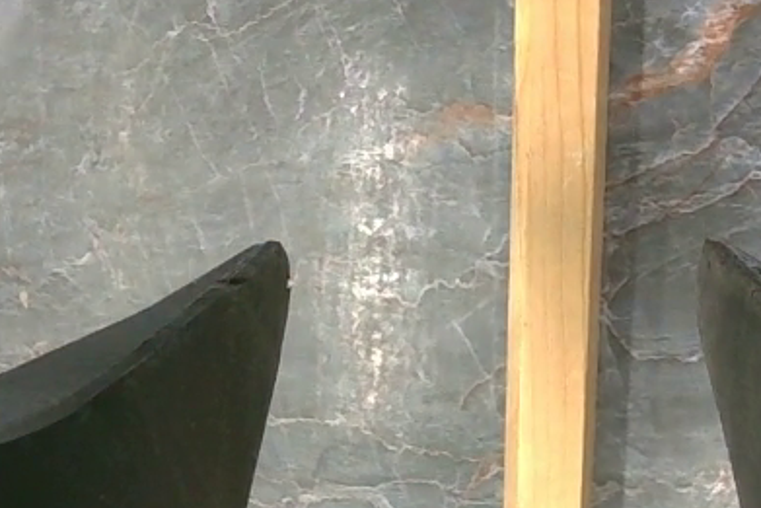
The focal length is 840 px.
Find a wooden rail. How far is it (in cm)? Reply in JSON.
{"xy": [571, 236], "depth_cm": 18.7}
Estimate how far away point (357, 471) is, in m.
0.222
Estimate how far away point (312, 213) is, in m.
0.218
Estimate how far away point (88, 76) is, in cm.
23.4
